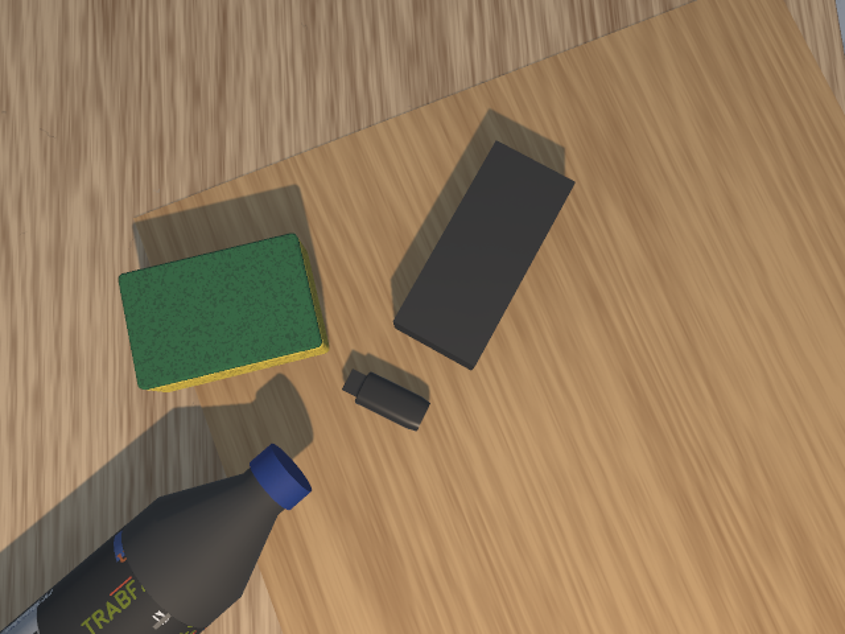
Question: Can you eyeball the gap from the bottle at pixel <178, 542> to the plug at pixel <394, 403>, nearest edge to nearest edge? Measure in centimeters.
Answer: 4.2 cm.

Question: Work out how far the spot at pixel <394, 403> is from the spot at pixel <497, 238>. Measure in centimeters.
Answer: 10.0 cm.

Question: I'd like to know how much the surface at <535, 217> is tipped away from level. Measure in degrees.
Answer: 0 deg.

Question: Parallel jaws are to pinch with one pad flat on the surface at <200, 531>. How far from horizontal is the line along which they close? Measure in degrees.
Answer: 63 deg.

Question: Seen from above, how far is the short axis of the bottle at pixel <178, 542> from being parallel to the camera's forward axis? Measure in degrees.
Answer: 41 deg.

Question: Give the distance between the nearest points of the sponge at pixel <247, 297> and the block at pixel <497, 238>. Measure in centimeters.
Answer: 3.6 cm.

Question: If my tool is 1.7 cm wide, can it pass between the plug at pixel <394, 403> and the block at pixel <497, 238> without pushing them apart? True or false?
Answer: True.

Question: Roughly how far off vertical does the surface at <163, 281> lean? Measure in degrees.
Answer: 90 deg.

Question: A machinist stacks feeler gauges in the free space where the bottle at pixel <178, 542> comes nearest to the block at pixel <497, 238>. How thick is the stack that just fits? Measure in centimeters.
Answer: 8.4 cm.

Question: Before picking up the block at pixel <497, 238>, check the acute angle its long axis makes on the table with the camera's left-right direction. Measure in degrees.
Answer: 61 deg.

